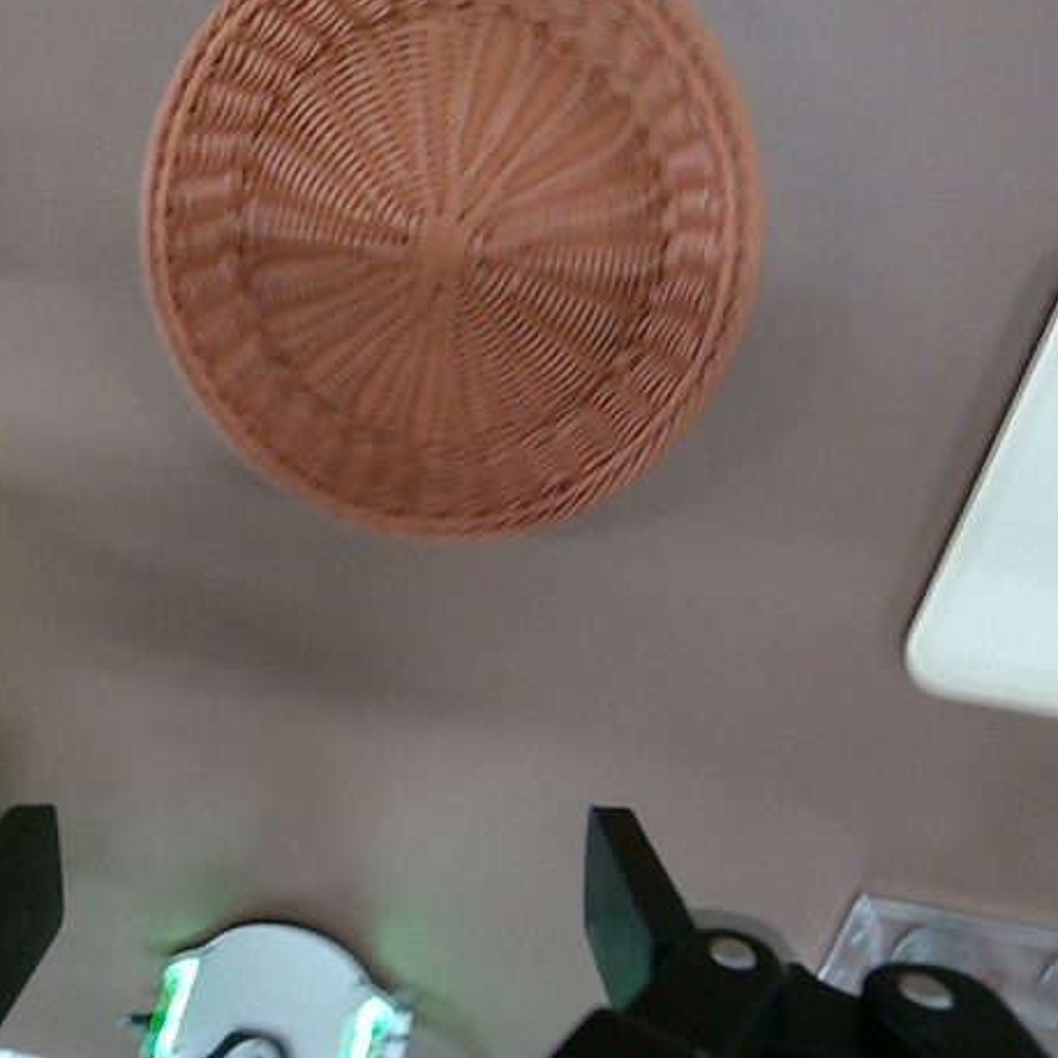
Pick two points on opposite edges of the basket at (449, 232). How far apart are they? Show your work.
Real span ≈ 29.0 cm
Edges: (144, 252), (758, 252)
Span in pixels = 758 − 144 = 614 px
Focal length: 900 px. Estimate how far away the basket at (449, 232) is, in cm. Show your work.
Distance from the camera = focal length × real span / span in pixels = 900 × 29.0 / 614 = 42.5 cm
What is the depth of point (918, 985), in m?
0.096
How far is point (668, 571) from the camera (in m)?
0.536
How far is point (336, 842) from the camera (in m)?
0.668
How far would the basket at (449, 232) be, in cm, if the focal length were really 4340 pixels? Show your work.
Distance from the camera = focal length × real span / span in pixels = 4340 × 29.0 / 614 = 205.0 cm
